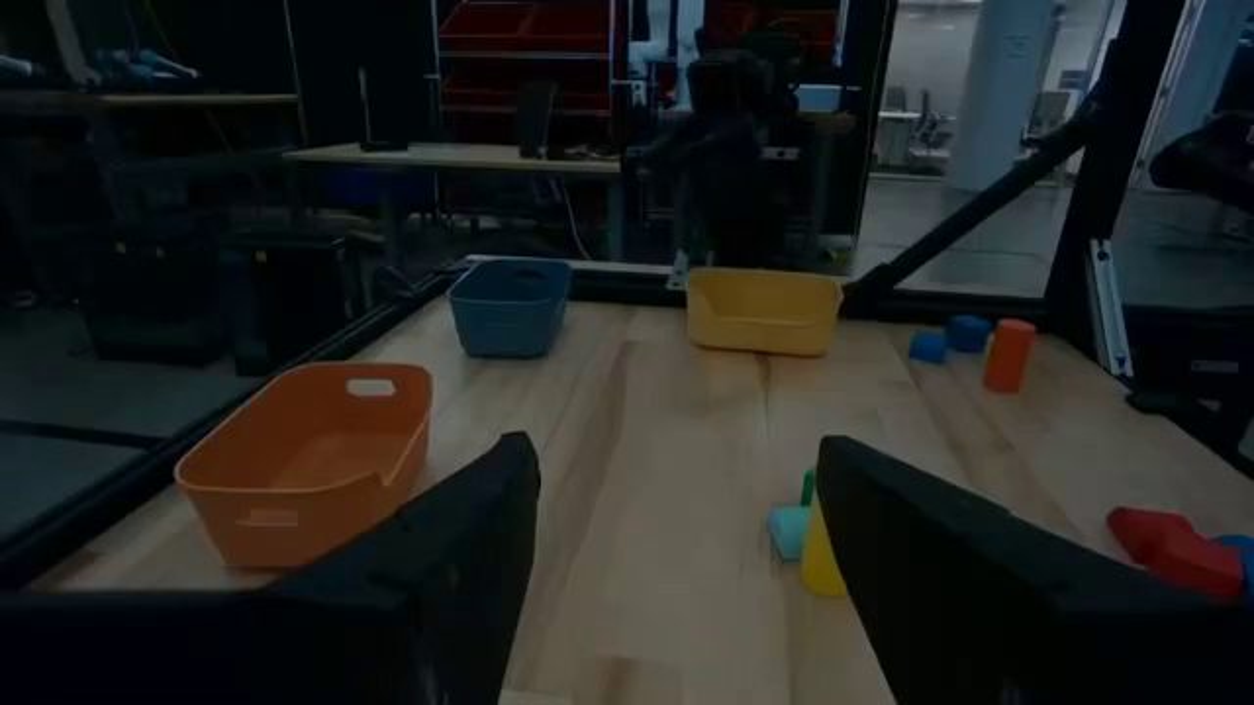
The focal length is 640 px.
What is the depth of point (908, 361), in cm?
61.9
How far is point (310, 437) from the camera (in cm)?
43.7
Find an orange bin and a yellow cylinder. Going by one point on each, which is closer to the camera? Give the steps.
Orange bin: pixel (306, 467), depth ~ 41.6 cm
Yellow cylinder: pixel (819, 574), depth ~ 32.5 cm
Depths: 32.5 < 41.6
Closer to the camera: yellow cylinder
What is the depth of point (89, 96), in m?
2.801
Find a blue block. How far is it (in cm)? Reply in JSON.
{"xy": [929, 341], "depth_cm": 61.9}
